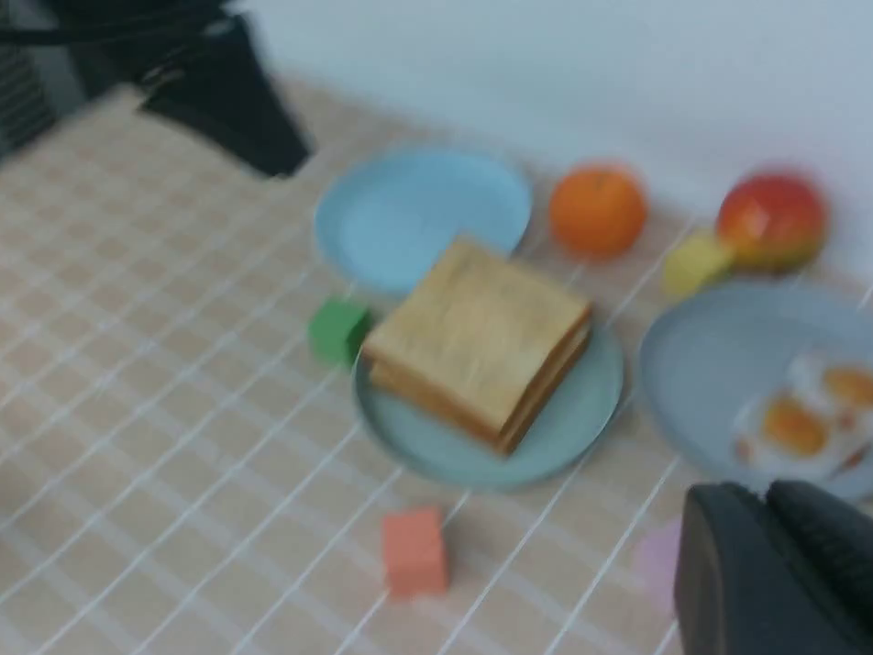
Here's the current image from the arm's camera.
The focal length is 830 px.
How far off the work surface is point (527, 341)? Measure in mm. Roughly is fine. 47 mm.
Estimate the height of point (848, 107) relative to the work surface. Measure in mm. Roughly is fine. 113 mm.
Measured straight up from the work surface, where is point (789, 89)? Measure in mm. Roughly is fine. 116 mm.
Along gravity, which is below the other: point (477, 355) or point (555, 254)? Point (555, 254).
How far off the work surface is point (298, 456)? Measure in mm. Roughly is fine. 0 mm.
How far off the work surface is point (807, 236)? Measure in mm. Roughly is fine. 49 mm.
